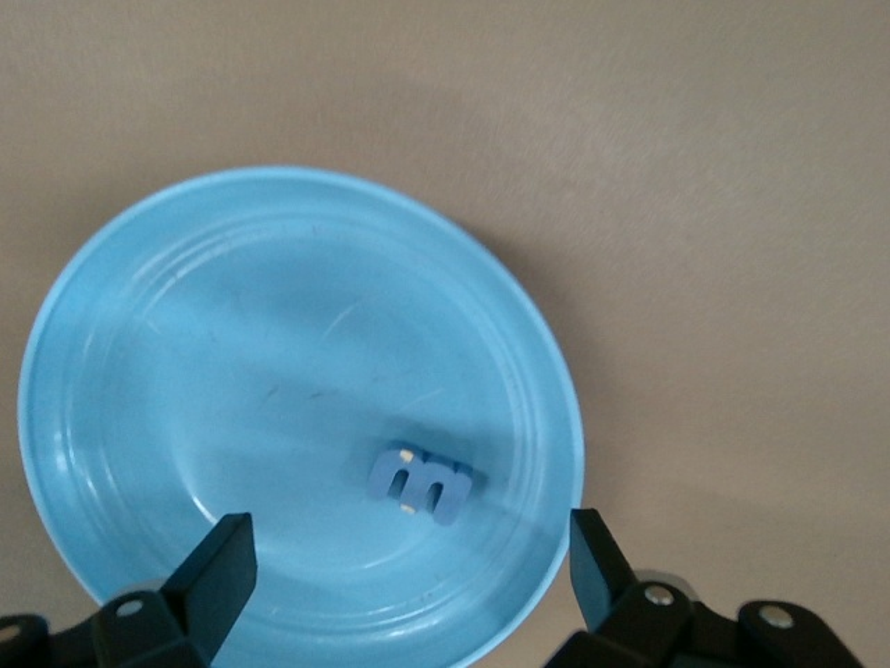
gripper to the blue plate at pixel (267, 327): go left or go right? Left.
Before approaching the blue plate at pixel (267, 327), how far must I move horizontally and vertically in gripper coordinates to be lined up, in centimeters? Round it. 5 centimeters left, then 6 centimeters up.
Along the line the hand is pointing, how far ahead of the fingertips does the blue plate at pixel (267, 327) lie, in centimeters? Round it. Roughly 4 centimeters.
